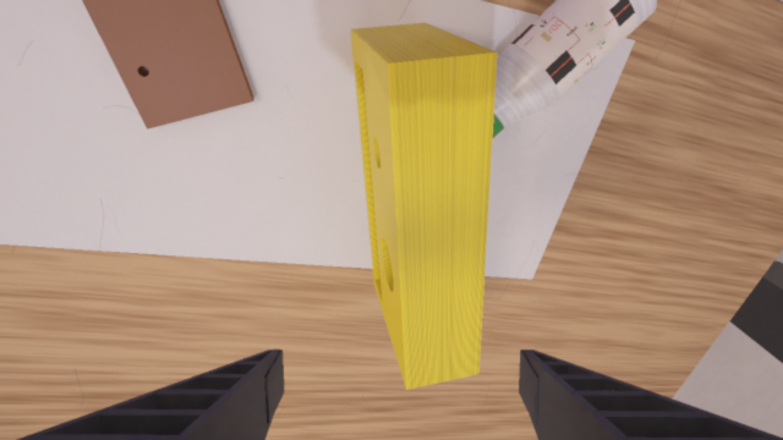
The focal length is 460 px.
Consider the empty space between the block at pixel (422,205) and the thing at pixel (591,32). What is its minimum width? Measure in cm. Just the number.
1.9
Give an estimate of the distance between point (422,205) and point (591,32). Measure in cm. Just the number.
16.1
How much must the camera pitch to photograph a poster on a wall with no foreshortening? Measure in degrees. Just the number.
58
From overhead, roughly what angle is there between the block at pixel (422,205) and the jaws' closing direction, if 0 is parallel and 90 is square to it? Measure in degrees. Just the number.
88
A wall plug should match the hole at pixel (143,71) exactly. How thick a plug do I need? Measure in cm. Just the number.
0.6
